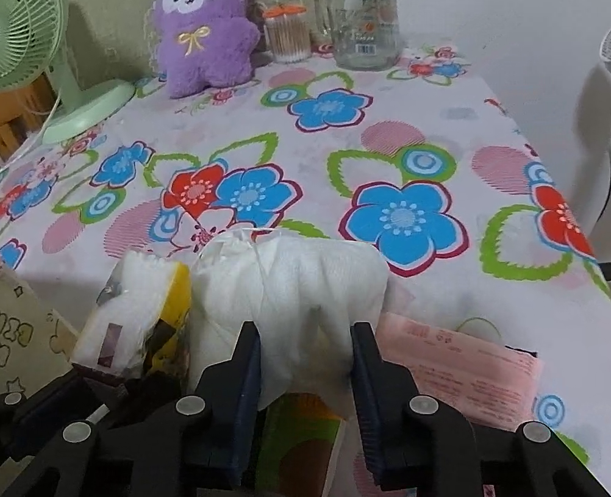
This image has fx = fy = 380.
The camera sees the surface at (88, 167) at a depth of 36.7 centimetres.
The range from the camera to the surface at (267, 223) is 25.0 centimetres.
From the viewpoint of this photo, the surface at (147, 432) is 6.9 centimetres away.
